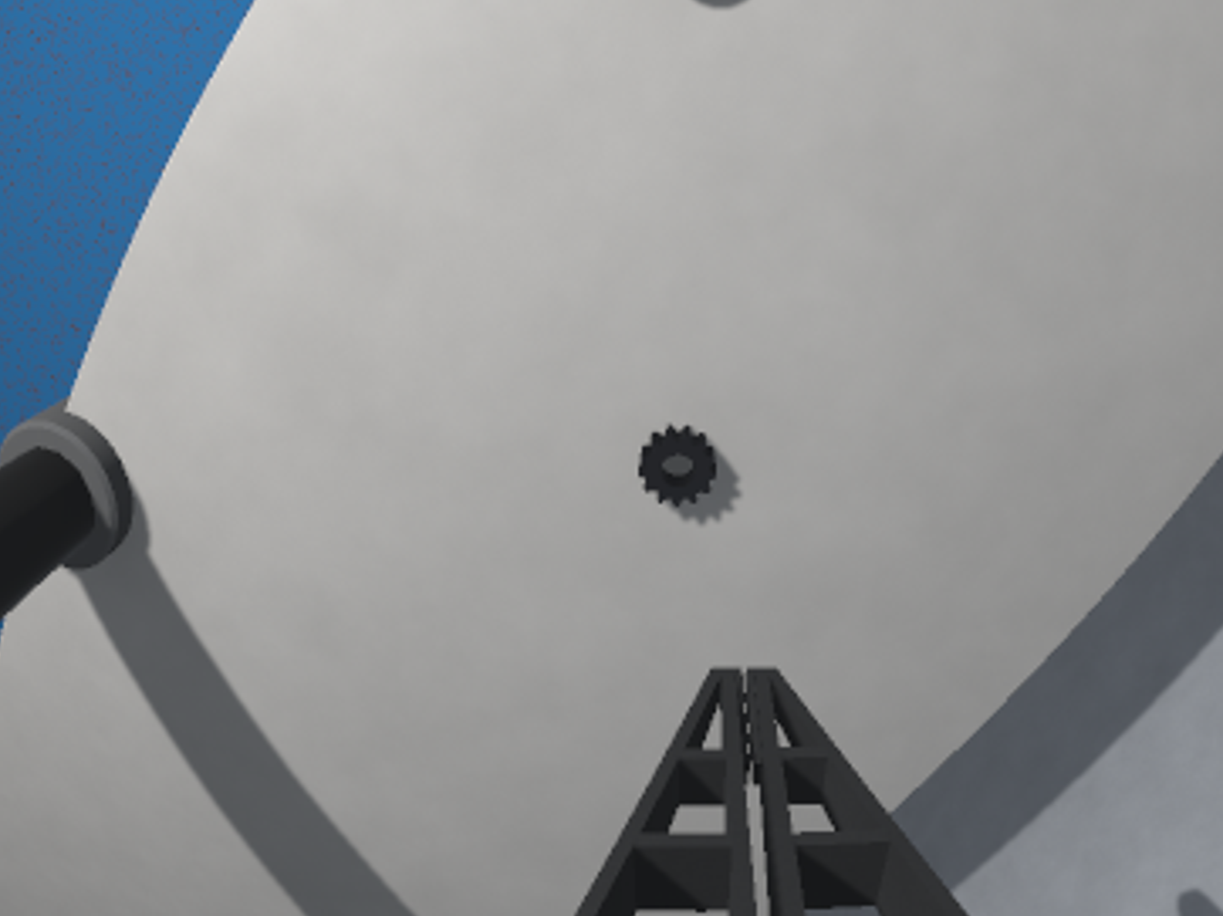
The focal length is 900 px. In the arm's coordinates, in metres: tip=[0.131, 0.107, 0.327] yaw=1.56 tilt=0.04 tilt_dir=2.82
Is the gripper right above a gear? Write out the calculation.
Gear: at (684, 481)
Going straight down, the gripper lands at: (700, 312)
Offset right in the picture ≈ -0.007 m
Offset up in the picture ≈ -0.078 m
Picture right, in the arm's axes = (cos(yaw), sin(yaw)) = (cos(1.56), sin(1.56)) = (0.011, 1.000)
Picture up, in the arm's axes = (-sin(yaw), cos(yaw)) = (-1.000, 0.011)
Move = offset right × picture right + offset up × picture up = -0.007 × (0.011, 1.000) + (-0.078) × (-1.000, 0.011) = (0.078, -0.008) m
New position = tip + move = (0.131, 0.107) + (0.078, -0.008) = (0.209, 0.099) m
Distance to move = √(0.078² + (-0.008)²) = 0.078 m
Lined up (within 0.02 m)? 0.078 ≥ 0.02, so no
